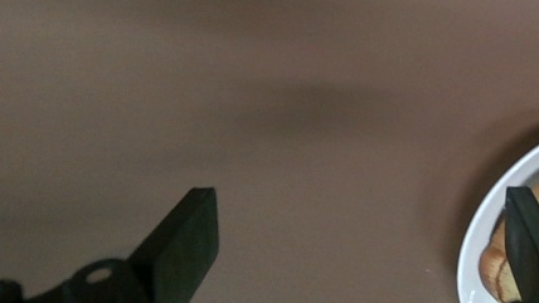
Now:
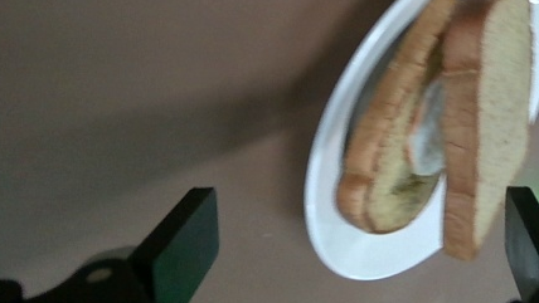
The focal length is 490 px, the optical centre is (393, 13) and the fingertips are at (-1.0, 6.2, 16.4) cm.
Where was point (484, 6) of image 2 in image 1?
out of view
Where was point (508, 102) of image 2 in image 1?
out of view
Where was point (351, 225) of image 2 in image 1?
[485, 287]
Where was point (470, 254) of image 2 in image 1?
out of view
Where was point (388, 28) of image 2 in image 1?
out of view
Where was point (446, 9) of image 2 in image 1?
out of view
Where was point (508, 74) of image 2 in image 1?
out of view
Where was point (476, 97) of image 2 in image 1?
out of view
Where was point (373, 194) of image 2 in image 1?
[506, 268]
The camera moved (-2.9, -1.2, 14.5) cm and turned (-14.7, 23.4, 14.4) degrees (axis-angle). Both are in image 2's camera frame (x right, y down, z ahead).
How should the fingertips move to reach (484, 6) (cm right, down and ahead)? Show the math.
In image 1: out of view, so can't triangulate
Depth ~ 23.7 cm
Right of the camera = (x - centre x) * depth / focal length = (484 - 393) * 23.7 / 490 = 4.4 cm
Down from the camera = (y - centre y) * depth / focal length = (6 - 13) * 23.7 / 490 = -0.3 cm
Offset = (right, down, depth) - fingertips = (4.4, -0.3, 23.7) - (-1.0, 6.2, 16.4) = (5.4, -6.5, 7.3) cm
If I closed now, would that point be between the fingertips? no
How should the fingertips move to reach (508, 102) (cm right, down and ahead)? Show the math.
In image 1: out of view, so can't triangulate
Depth ~ 27.0 cm
Right of the camera = (x - centre x) * depth / focal length = (508 - 393) * 27.0 / 490 = 6.3 cm
Down from the camera = (y - centre y) * depth / focal length = (102 - 13) * 27.0 / 490 = 4.9 cm
Offset = (right, down, depth) - fingertips = (6.3, 4.9, 27.0) - (-1.0, 6.2, 16.4) = (7.3, -1.3, 10.6) cm
If I closed now, would that point be between the fingertips? no
